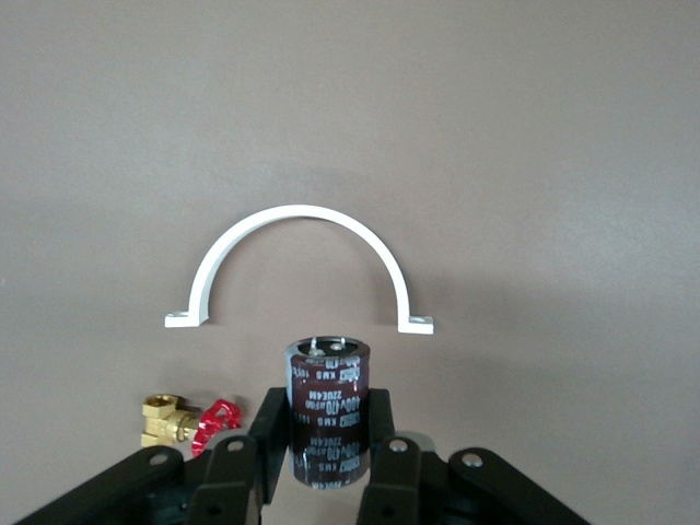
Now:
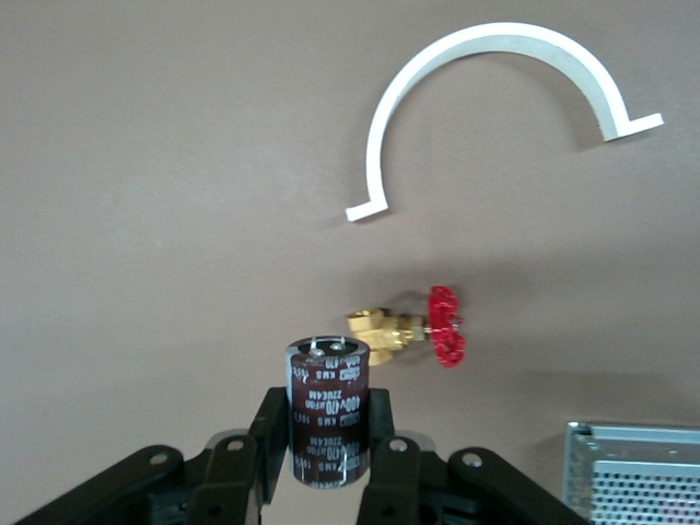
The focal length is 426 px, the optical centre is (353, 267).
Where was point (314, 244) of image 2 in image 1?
[140, 328]
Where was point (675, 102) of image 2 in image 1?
[459, 310]
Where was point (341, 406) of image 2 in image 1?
moved
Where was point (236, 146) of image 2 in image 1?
[97, 223]
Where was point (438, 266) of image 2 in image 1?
[238, 378]
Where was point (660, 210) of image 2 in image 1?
[425, 389]
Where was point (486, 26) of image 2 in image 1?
[320, 208]
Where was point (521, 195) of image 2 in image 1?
hidden
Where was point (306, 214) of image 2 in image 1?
[140, 301]
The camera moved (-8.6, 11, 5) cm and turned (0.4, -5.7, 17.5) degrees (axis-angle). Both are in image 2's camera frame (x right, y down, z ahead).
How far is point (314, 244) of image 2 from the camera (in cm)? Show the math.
Match in image 1: (140, 328)
Lens distortion: small
Without the rotation = (140, 328) rotated by (-0.4, 5.7, -17.5) degrees = (217, 381)
Shift in y = 381 - 244 = 137 px
Pixels from centre = 381 - 267 = 114 px
Depth = (focal length × move down - pixels from centre × move ahead) / shift = (426 × 11 - 114 × 5) / 137 = (4686 - 570) / 137 = 4116 / 137 = 30.0 cm
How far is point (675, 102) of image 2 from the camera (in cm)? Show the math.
Match in image 1: (459, 310)
Lens distortion: small
Without the rotation = (459, 310) rotated by (-0.4, 5.7, -17.5) degrees = (514, 273)
Shift in y = 273 - 102 = 171 px
Pixels from centre = 273 - 267 = 6 px
Depth = (focal length × move down - pixels from centre × move ahead) / shift = (426 × 11 - 6 × 5) / 171 = (4686 - 30) / 171 = 4656 / 171 = 27.2 cm
